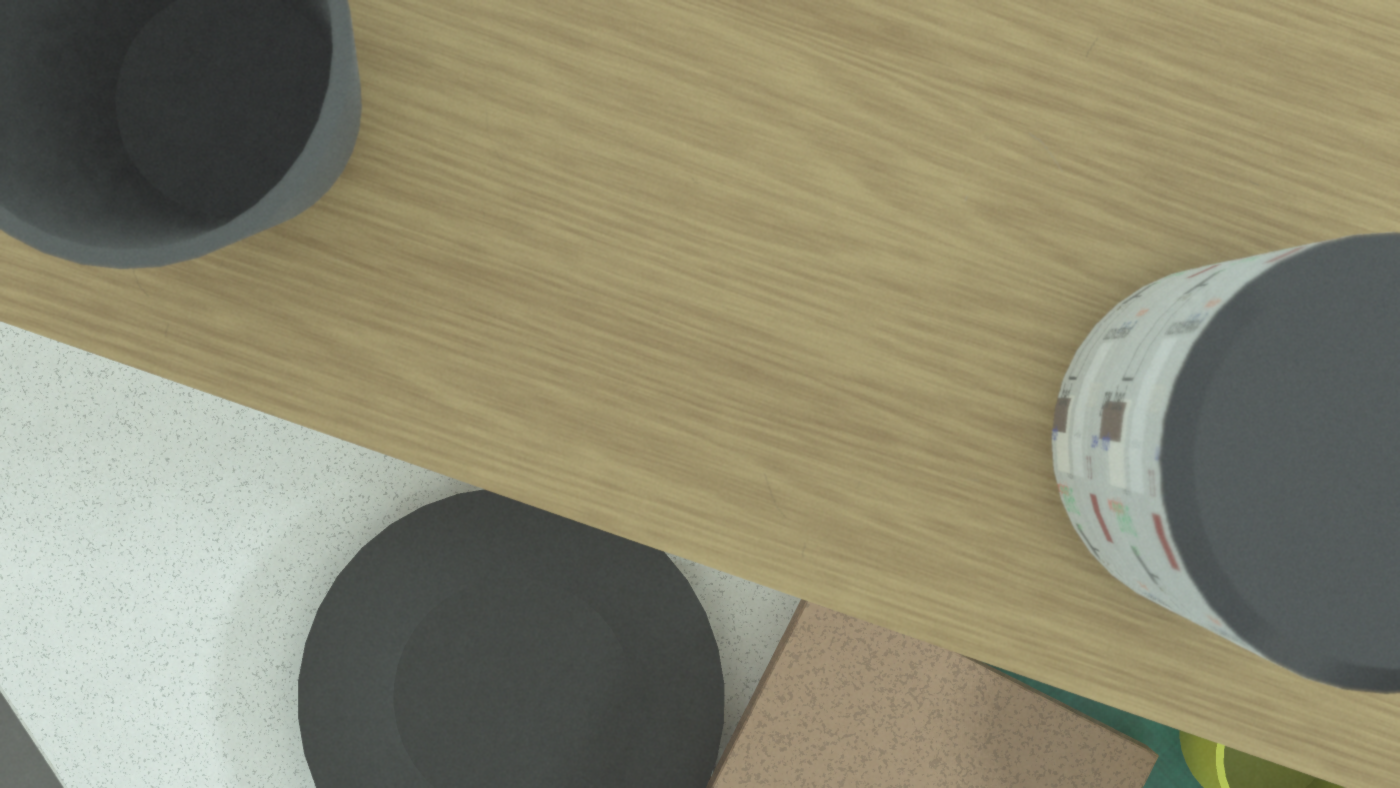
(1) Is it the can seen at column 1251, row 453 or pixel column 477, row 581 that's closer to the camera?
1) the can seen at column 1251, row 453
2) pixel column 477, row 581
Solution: 1
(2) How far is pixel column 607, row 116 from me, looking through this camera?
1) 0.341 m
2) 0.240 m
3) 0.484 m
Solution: 3
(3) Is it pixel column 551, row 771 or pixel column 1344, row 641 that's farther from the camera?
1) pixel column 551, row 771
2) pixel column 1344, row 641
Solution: 1
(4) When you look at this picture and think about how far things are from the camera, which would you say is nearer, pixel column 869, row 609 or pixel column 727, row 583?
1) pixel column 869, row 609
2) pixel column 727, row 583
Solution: 1
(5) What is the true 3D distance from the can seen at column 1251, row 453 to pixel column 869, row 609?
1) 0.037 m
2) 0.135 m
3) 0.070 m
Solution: 2
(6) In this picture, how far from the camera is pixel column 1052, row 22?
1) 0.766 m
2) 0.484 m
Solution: 2
